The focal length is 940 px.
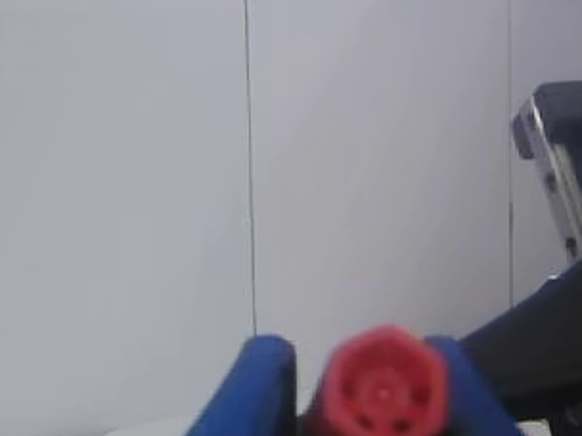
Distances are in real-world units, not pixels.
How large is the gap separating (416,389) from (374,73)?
1.095 m

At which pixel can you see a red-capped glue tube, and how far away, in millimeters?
[372,423], 92 millimeters

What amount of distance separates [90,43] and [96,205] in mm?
174

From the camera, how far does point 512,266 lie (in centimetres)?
132.7

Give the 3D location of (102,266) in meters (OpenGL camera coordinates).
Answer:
(-0.205, -0.052, -1.043)

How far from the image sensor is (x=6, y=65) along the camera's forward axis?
95.4cm

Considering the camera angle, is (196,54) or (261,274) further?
(261,274)

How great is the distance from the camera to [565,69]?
1315mm

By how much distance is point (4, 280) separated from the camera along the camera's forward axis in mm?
995

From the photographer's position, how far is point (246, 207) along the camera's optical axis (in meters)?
1.114

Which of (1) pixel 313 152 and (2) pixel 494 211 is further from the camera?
(2) pixel 494 211

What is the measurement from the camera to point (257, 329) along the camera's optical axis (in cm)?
114.9

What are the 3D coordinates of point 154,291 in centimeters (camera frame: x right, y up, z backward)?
(-15.3, -8.2, -107.6)

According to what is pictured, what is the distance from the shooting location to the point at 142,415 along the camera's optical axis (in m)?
1.094

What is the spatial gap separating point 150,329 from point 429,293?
0.391 m

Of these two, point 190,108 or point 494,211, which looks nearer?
point 190,108

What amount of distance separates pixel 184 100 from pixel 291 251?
234mm

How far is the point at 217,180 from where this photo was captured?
1089mm
